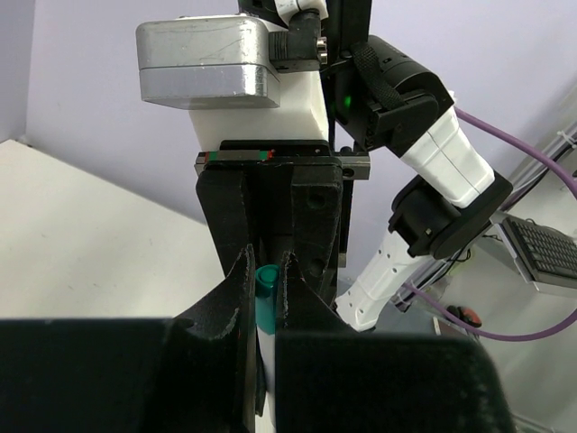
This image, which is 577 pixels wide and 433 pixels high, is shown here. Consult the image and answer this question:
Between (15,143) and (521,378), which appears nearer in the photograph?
(15,143)

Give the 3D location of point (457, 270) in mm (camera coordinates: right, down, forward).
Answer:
(487, 147, 1004)

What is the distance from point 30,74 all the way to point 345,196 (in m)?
0.822

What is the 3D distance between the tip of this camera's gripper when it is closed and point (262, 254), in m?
0.037

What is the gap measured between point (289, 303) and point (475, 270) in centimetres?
107.0

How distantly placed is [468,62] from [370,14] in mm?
576

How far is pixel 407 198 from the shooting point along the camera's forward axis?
46.3 cm

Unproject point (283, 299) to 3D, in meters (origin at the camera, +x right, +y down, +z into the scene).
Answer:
(-0.001, 0.021, 0.093)

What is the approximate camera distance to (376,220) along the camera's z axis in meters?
0.854

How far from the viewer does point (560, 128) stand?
71.3cm

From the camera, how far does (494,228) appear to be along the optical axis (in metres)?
0.769

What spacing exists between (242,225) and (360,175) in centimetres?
5.8

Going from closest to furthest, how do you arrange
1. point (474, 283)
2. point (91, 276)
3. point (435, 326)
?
point (91, 276) < point (435, 326) < point (474, 283)

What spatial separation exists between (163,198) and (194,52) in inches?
31.24

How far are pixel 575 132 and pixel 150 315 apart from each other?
860 mm

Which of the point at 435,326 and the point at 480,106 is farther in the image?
the point at 435,326

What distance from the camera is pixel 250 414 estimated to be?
0.078m

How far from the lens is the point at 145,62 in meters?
0.108

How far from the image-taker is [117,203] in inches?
29.61

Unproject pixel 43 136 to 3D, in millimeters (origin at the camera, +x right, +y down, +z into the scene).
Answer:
(-549, -185, 786)

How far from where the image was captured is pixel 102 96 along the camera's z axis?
0.731 metres

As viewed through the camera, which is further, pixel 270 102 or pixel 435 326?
pixel 435 326

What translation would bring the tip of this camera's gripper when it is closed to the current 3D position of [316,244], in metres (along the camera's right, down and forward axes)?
(0.019, -0.006, 0.009)

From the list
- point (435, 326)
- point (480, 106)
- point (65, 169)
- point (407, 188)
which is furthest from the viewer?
point (435, 326)

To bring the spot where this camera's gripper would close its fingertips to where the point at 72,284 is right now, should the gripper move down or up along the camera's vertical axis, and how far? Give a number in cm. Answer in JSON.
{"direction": "down", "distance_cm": 8.9}

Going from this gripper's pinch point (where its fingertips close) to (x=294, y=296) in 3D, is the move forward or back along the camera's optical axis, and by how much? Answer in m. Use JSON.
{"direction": "back", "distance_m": 0.054}

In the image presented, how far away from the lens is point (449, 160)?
0.344m
